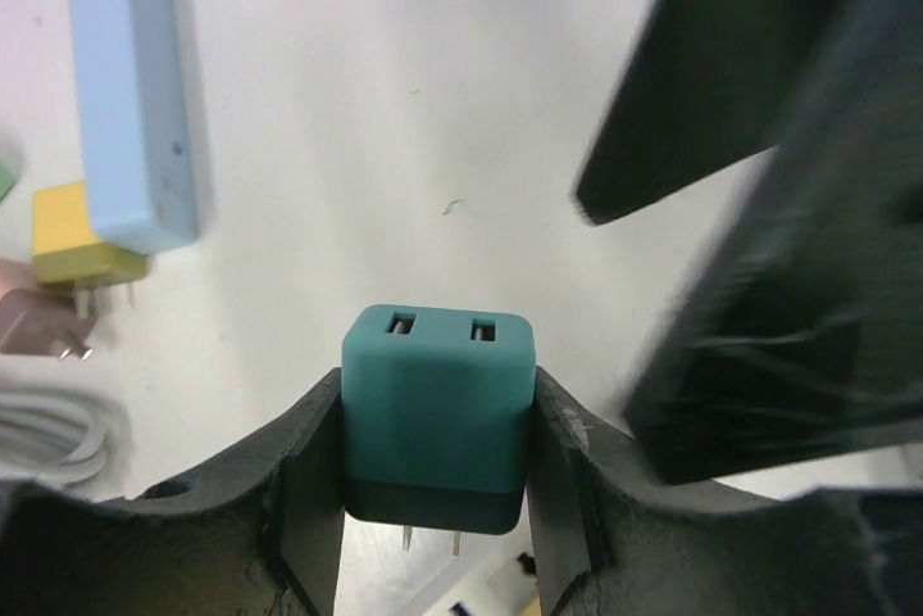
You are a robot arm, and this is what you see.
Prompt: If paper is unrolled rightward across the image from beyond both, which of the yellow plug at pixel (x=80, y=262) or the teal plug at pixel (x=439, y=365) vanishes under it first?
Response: The yellow plug.

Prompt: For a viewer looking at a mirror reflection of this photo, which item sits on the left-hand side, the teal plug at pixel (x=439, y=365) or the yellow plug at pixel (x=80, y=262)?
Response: The teal plug.

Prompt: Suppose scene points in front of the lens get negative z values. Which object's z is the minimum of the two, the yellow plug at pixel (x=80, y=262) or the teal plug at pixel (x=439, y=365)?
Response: The yellow plug.

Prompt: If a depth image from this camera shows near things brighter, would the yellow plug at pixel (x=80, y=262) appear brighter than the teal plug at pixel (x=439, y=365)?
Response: No.

